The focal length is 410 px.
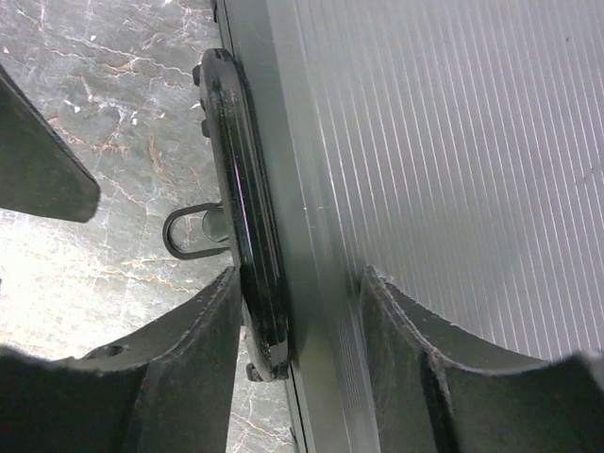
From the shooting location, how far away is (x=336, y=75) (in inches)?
6.17

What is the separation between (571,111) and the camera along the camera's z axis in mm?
176

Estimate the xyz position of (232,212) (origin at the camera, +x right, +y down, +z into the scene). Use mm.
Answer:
(-26, -5, 152)

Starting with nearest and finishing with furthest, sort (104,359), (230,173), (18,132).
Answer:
(104,359) < (18,132) < (230,173)

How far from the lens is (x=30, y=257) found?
8.69 inches

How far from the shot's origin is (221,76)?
15.2 cm

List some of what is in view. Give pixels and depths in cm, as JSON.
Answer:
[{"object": "handle", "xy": [241, 188], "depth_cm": 14.9}]

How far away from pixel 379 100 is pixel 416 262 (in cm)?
6.5

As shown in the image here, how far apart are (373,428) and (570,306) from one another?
99 mm

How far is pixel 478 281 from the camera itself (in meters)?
0.162

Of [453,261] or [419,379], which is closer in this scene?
[419,379]

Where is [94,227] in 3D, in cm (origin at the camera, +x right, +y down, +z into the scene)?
(-11.5, 0.1, 22.8)

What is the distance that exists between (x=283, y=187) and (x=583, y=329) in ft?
0.461

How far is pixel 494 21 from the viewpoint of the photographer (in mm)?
173

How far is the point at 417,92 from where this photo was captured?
0.536 ft

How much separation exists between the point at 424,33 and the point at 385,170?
0.060m

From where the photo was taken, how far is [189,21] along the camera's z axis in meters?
0.245

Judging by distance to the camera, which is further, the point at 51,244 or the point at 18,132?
the point at 51,244
